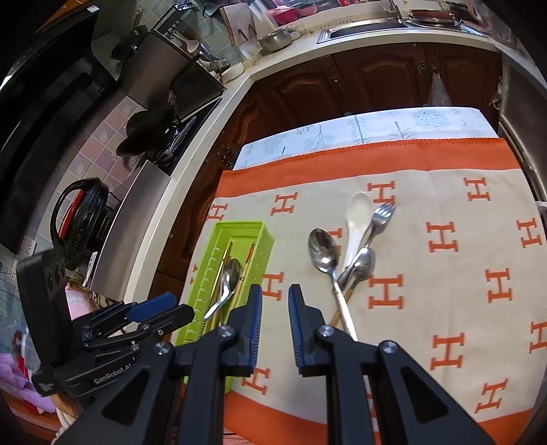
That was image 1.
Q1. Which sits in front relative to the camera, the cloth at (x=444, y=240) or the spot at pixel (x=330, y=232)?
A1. The cloth at (x=444, y=240) is closer to the camera.

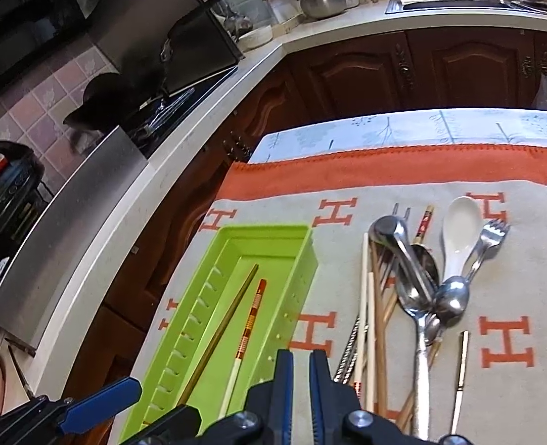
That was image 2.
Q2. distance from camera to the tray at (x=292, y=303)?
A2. Close to 0.270 meters.

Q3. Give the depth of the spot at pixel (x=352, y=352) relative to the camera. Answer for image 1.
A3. It's about 0.067 meters away.

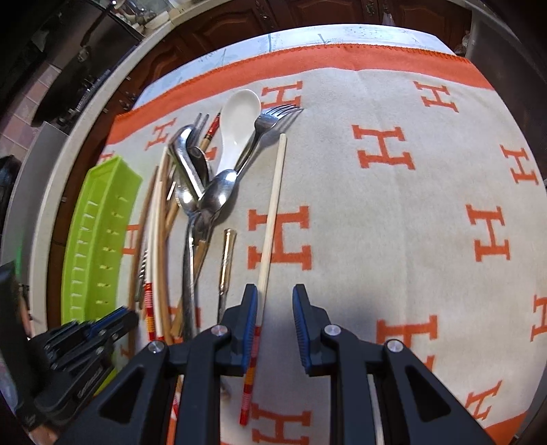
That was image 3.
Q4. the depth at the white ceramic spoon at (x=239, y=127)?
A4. Depth: 0.173 meters.

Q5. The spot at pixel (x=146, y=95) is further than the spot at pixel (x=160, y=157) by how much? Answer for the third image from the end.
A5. 0.145 meters farther.

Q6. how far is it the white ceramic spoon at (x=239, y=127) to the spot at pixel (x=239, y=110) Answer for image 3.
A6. Approximately 0.018 meters.

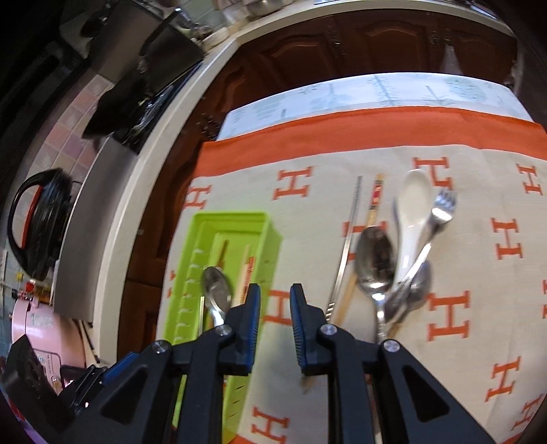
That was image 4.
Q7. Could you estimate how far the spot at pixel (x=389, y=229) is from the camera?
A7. 0.188 meters from the camera.

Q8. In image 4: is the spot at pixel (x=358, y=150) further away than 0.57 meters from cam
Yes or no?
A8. no

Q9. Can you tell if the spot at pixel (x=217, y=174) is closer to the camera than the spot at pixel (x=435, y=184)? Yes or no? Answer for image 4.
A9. no

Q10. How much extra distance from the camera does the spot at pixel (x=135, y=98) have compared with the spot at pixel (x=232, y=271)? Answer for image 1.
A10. Estimated 0.373 meters.

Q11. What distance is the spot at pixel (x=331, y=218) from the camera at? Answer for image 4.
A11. I'd estimate 0.222 meters.

